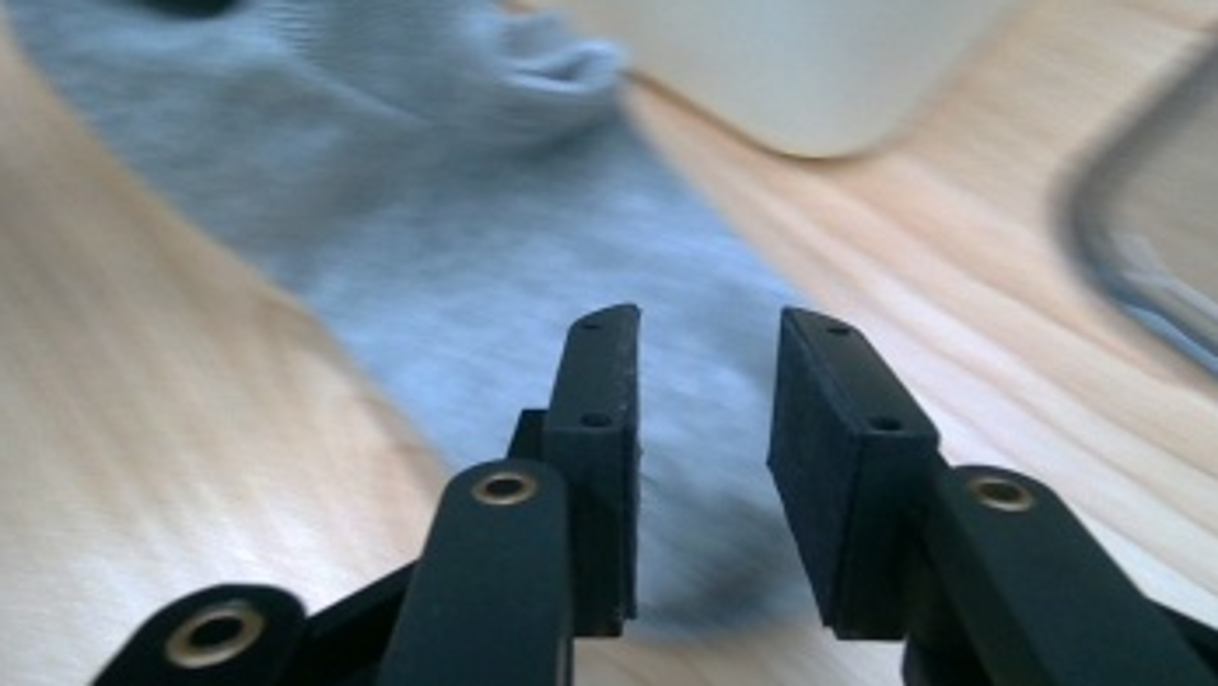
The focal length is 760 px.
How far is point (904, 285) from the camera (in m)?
0.16
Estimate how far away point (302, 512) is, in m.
0.14
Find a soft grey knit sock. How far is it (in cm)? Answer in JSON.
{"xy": [376, 127], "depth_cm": 12.8}
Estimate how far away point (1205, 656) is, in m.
0.06
